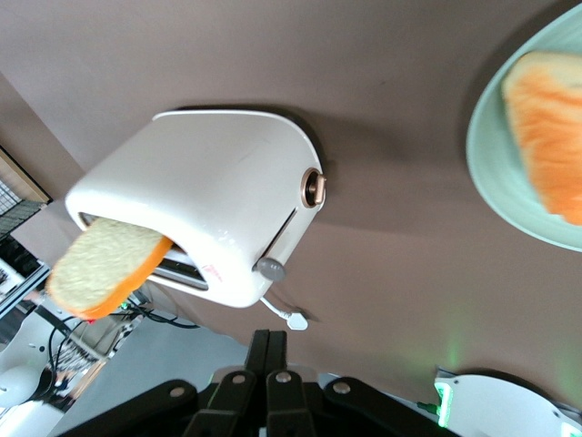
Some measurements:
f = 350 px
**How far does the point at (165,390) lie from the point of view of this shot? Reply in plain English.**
The range from the camera to the point at (165,390) is 0.100m.

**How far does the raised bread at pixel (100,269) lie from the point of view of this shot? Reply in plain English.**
The range from the camera to the raised bread at pixel (100,269) is 0.303m.

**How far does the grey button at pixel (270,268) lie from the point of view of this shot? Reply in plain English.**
The range from the camera to the grey button at pixel (270,268) is 0.273m.

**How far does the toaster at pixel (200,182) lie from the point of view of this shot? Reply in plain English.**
The range from the camera to the toaster at pixel (200,182) is 0.281m.

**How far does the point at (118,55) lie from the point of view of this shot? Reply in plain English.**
The range from the camera to the point at (118,55) is 0.397m.

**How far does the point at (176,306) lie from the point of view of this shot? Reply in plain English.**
The range from the camera to the point at (176,306) is 1.010m.

